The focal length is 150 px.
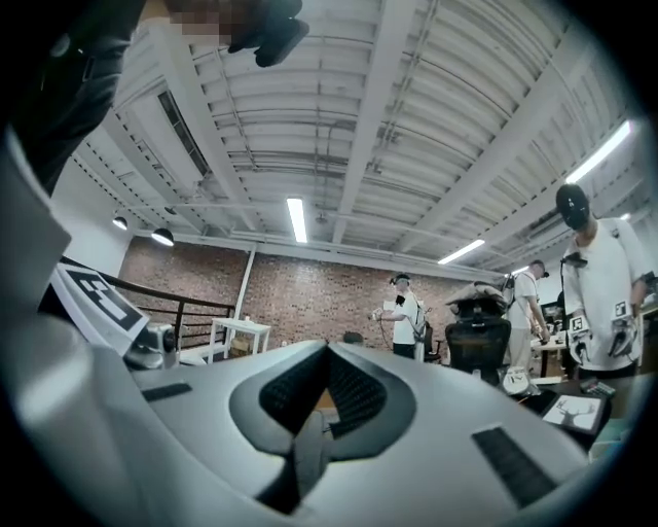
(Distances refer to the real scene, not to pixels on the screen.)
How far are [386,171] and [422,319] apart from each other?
212.5 cm

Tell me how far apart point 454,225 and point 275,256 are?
417.5 cm

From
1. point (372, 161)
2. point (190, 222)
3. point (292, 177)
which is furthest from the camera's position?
point (190, 222)

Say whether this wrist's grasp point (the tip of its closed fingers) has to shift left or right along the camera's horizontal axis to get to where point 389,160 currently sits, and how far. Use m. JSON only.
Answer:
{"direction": "right", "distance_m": 0.815}

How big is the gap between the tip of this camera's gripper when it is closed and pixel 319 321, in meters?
3.431

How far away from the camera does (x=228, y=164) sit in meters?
1.851

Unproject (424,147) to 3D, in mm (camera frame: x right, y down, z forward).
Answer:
(1183, -1395, 1467)

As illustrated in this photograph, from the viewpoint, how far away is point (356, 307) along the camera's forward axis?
3442mm

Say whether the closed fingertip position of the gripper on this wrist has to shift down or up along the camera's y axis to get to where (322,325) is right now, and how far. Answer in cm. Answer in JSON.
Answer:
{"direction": "down", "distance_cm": 135.6}

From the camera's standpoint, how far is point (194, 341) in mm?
2351

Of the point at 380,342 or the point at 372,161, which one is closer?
the point at 372,161

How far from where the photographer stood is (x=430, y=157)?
1.572 meters

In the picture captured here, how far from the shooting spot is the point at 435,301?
11.899 ft

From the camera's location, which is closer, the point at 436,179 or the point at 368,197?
the point at 436,179

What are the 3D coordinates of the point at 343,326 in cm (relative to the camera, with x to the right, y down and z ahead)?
(36.5, 144.7, 328.6)

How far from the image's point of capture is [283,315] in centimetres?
328.0

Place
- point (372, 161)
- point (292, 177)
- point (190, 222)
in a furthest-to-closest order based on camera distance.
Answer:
point (190, 222) → point (292, 177) → point (372, 161)

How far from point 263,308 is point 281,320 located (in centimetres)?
49.0

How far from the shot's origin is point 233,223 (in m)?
3.378

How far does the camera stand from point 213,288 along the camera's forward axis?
3.295 metres

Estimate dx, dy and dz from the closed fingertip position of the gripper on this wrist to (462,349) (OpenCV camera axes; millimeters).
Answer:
(1032, 615, 759)

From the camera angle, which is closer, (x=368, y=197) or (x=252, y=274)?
(x=368, y=197)

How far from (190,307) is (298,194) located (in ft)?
11.982

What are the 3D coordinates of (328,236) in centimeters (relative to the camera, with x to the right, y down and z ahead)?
(2.5, -60.3, 364.9)

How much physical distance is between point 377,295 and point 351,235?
1.581 m

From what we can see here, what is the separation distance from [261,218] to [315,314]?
245.5 centimetres

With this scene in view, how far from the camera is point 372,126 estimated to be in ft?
3.691
